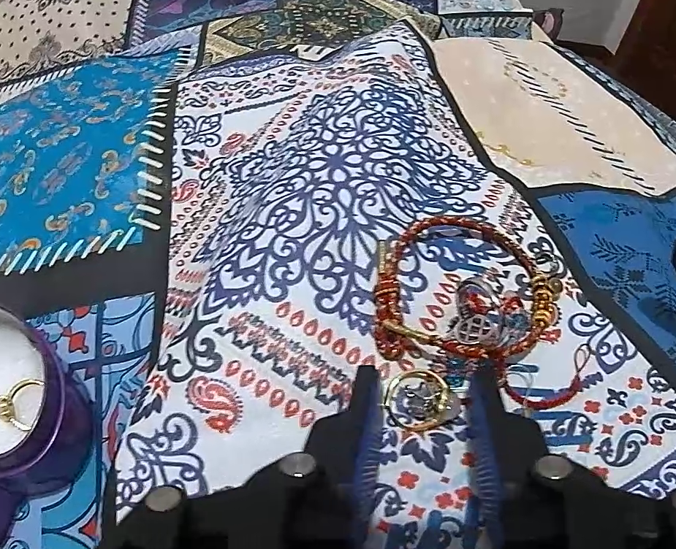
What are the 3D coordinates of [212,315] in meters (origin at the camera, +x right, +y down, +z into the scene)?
(-0.039, 0.012, 0.135)

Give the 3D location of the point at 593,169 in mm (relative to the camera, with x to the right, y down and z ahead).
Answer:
(137, -59, 211)

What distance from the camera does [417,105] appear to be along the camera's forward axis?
20.5cm

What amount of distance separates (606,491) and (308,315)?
0.095 metres

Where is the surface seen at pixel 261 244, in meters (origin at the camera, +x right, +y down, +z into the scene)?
(-0.026, -0.010, 0.149)

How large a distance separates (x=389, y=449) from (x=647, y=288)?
110 mm

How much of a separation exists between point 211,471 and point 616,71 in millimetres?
2386

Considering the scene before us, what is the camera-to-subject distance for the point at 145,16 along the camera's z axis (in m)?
0.459

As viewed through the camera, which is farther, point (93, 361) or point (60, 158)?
point (60, 158)

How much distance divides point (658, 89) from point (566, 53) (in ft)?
5.696

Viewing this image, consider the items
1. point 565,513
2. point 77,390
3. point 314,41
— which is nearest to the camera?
point 565,513

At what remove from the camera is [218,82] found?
10.42 inches

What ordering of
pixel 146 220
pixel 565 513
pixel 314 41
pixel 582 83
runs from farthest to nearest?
pixel 314 41, pixel 582 83, pixel 146 220, pixel 565 513

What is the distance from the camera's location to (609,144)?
0.246 m

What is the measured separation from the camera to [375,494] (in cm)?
9.9

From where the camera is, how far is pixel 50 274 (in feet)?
0.620

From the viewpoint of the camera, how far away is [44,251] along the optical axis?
196 millimetres

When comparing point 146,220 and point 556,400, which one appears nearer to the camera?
point 556,400

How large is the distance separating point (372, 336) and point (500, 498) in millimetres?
69

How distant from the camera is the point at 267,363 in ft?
0.413

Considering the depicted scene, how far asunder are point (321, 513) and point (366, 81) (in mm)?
194

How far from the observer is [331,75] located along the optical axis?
0.757 ft

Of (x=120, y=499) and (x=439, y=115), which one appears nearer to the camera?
(x=120, y=499)
